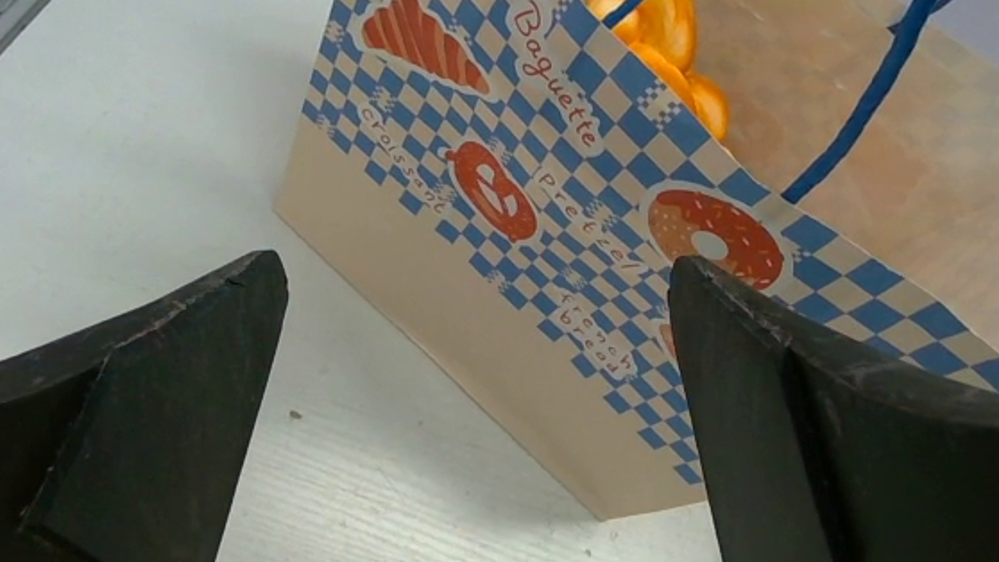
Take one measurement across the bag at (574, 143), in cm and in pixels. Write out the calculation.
Actual span ≈ 35.2 cm
Edges: (289, 222), (950, 39)
Apparent span = √((950 − 289)² + (222 − 39)²) = 686 px
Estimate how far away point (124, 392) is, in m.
0.086
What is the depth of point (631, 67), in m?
0.208
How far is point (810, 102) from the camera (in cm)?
34.1
